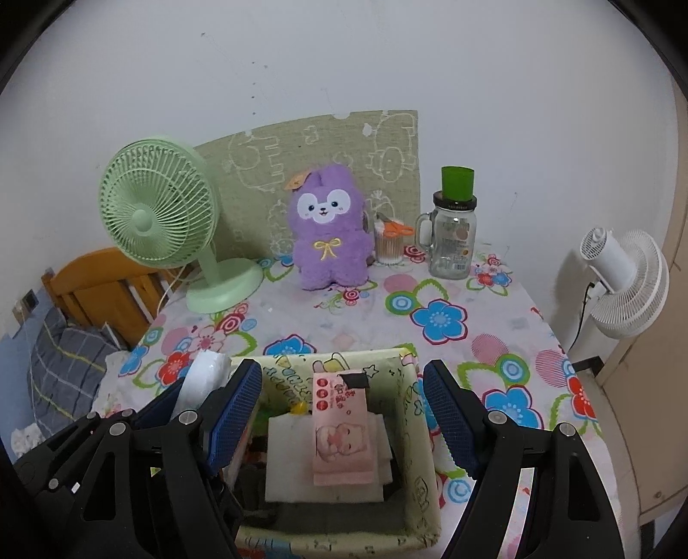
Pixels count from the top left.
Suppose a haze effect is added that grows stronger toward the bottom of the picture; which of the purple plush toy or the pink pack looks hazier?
the pink pack
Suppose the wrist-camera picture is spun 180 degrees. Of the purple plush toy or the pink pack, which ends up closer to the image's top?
the pink pack
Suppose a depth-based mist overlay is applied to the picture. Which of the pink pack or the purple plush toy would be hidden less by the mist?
the pink pack
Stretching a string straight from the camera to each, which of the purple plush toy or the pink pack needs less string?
the pink pack
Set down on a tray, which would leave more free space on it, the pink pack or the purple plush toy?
the pink pack
